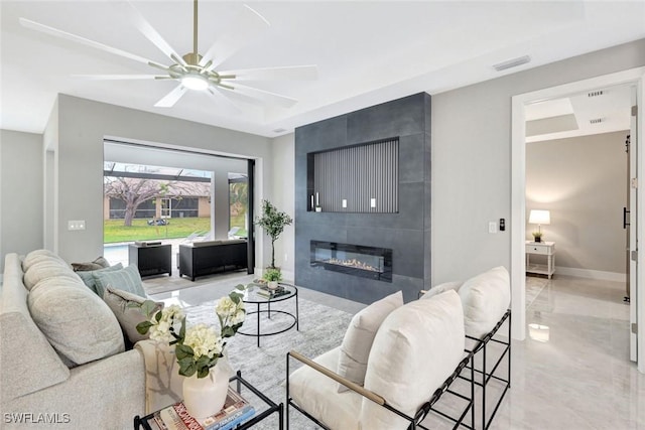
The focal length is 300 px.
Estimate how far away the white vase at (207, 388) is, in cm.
124.2
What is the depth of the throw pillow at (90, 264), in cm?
282.8
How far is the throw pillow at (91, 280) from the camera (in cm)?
237.3
